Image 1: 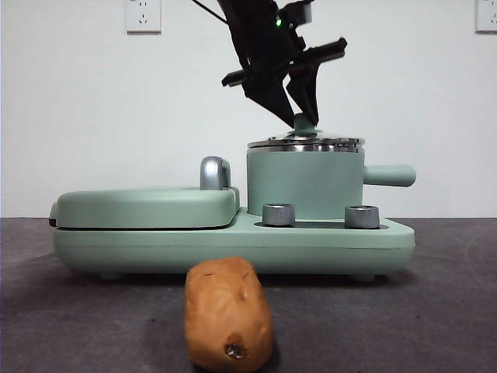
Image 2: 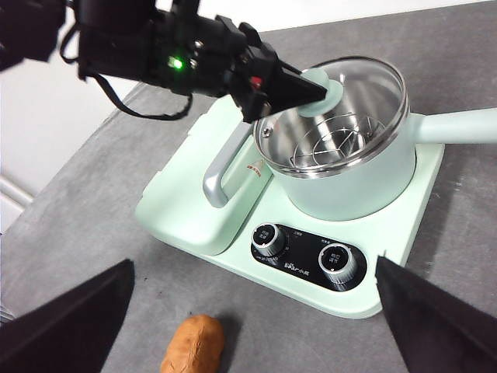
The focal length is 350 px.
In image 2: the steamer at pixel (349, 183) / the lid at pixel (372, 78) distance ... 118 millimetres
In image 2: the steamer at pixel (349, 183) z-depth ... 327 millimetres
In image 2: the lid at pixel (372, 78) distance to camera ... 360 millimetres
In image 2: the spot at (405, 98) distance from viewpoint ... 320 millimetres
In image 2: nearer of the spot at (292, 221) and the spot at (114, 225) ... The spot at (292, 221)
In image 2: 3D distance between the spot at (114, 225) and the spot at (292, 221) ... 380 millimetres
